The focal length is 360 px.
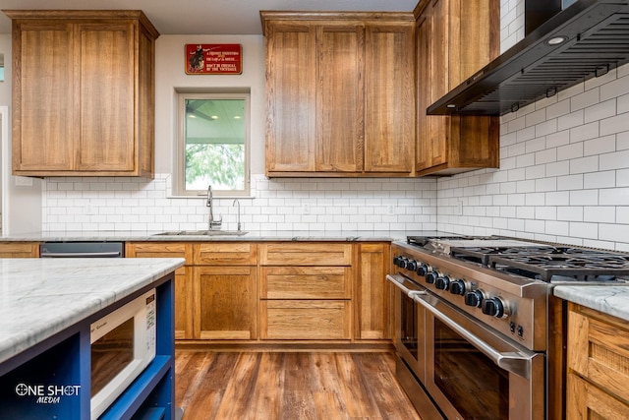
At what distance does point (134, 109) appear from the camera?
2.96 m

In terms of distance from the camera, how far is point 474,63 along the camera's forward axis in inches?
90.4

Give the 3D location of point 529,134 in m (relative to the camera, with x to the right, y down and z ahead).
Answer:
(1.21, -0.43, 2.04)

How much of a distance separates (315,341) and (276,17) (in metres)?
2.56

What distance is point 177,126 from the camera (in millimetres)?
3400

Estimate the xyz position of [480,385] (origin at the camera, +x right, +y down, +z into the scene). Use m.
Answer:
(0.62, 0.65, 1.35)

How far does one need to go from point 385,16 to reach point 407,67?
0.45 m

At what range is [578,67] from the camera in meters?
1.52

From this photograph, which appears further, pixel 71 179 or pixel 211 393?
pixel 71 179

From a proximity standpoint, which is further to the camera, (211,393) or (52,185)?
(52,185)

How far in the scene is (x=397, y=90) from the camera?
2.96 meters

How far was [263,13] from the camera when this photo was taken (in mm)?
2877

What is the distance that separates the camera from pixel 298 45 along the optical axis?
9.59ft

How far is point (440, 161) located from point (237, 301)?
5.86ft

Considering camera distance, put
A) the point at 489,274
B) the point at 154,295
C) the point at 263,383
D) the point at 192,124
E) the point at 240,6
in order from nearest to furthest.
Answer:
1. the point at 489,274
2. the point at 154,295
3. the point at 263,383
4. the point at 240,6
5. the point at 192,124

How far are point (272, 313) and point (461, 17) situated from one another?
2399mm

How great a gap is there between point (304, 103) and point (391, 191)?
3.66ft

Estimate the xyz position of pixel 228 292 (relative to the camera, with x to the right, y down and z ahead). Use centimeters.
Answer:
(-65, 62, 274)

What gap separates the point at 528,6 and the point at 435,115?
2.52 ft

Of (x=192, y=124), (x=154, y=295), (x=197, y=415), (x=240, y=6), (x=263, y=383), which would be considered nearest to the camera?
(x=154, y=295)

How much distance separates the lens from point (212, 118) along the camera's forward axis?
3.46m

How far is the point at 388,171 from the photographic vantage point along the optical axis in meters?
2.99

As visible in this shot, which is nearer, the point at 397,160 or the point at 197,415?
the point at 197,415
